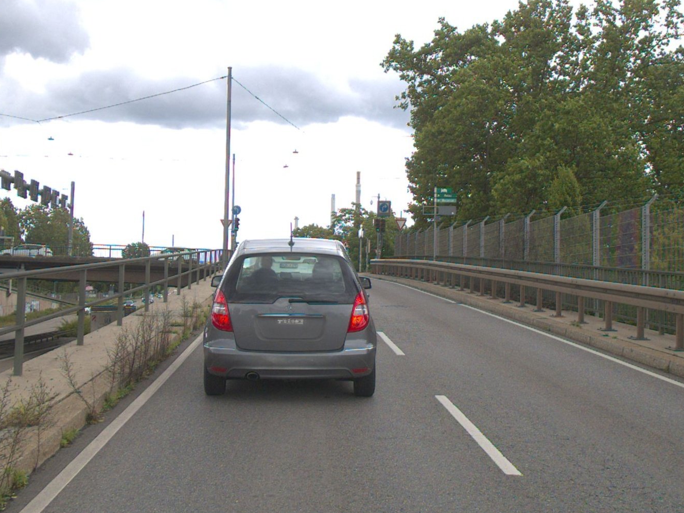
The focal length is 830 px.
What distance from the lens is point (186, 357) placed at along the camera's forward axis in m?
11.0

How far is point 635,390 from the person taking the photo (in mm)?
9175

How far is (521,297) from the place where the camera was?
22.2 metres

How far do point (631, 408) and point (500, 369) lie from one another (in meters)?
2.48

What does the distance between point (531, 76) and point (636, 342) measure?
29.3 metres

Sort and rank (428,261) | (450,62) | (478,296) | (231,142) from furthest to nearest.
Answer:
(231,142) → (450,62) → (428,261) → (478,296)

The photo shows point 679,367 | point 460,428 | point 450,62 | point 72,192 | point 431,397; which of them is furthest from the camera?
point 72,192

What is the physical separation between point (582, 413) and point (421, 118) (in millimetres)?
37798

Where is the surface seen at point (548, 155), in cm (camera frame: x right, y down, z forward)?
(797, -372, 3213)

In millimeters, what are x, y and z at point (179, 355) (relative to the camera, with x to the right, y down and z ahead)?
(-2201, 1279, 11259)

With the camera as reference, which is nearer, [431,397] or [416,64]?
[431,397]

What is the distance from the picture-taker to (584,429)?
725cm

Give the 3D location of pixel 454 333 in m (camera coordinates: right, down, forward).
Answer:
(1.97, 1.28, 14.63)

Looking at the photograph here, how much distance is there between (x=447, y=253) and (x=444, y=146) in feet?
20.5

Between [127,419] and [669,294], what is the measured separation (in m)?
8.20

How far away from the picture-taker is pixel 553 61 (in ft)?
133

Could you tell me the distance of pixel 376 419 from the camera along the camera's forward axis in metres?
7.47

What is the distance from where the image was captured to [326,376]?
782 centimetres

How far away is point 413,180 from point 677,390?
3378cm

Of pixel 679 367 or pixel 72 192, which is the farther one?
pixel 72 192

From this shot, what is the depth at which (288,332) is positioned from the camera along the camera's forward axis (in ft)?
25.6

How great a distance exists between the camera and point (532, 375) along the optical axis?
1006 centimetres

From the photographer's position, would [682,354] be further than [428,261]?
No
